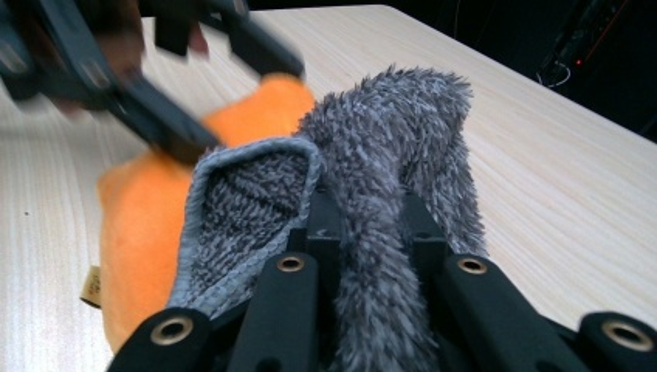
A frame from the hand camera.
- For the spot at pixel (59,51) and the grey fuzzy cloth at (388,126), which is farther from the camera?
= spot at pixel (59,51)
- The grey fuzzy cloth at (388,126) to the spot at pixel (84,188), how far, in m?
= 0.224
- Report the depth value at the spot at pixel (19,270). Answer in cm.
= 17.9
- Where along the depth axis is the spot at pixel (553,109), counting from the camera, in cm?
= 41.8
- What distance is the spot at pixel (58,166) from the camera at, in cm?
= 23.6
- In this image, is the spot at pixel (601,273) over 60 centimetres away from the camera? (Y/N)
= N.
